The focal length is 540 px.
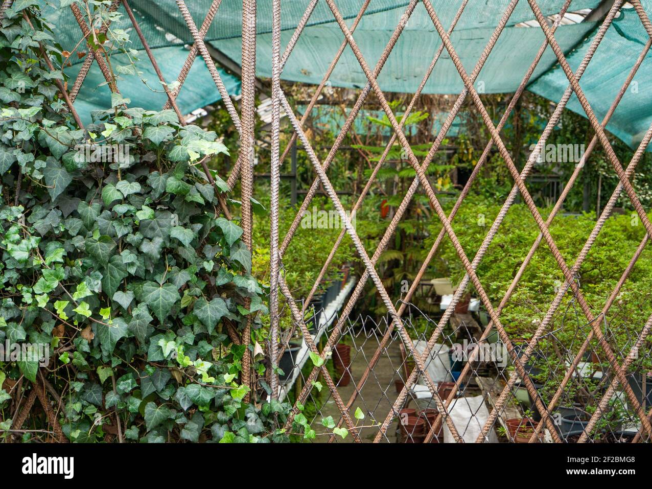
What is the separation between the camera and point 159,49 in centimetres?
336

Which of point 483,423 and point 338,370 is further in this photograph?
point 338,370

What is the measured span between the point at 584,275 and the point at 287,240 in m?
2.10

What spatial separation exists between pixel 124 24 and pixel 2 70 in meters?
1.13

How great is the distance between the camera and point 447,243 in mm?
4632

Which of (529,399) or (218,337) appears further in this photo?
(529,399)

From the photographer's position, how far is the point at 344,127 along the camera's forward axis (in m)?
1.91

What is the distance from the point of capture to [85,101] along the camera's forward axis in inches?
132

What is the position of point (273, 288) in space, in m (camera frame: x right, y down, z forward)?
(-0.18, 0.16, 1.88)

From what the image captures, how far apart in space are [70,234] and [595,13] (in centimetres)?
298

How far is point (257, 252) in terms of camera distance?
356 cm

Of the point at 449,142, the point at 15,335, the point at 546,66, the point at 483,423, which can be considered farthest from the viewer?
the point at 449,142

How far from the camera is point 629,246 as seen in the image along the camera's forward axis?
357 cm

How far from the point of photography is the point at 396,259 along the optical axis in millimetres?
6121

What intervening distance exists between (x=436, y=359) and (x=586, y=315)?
2.57m

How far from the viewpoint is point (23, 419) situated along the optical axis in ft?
5.71

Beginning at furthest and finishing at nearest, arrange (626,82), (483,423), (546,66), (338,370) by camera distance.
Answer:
(338,370)
(546,66)
(483,423)
(626,82)

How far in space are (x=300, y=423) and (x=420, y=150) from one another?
4.17m

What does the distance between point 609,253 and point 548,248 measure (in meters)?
0.60

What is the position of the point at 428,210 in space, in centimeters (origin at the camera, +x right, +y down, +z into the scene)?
(117, -39, 610)

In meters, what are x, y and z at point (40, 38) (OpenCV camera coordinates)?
(-0.86, -0.62, 1.62)

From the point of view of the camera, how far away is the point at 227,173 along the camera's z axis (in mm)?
7397

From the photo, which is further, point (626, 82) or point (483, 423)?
point (483, 423)
